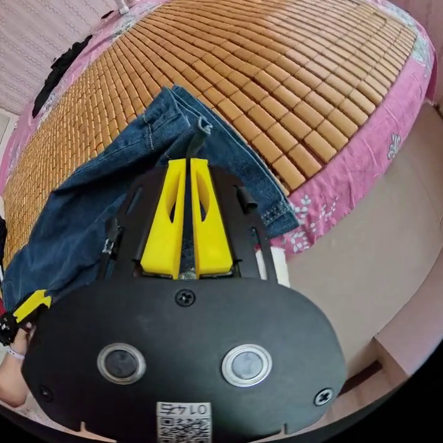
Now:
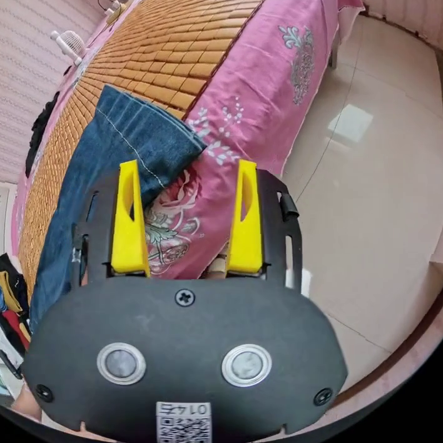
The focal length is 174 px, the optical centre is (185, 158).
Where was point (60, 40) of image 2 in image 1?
out of view
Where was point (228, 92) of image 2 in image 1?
[334, 191]
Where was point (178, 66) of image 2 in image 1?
[289, 115]
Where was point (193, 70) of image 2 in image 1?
[309, 138]
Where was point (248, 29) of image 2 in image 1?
[373, 123]
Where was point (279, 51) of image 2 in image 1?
[382, 161]
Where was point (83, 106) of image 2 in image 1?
[126, 75]
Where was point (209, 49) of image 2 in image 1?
[330, 117]
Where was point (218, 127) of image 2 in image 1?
[311, 222]
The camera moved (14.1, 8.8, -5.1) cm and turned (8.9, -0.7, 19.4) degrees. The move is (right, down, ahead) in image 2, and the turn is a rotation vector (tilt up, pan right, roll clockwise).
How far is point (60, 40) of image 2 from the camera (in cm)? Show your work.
Same point in image 1: out of view, so can't triangulate
Depth by eye ≈ 91.8 cm
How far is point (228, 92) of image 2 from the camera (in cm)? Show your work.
Same point in image 1: (334, 191)
Lens distortion: too large to triangulate
Depth by eye ≈ 21.8 cm
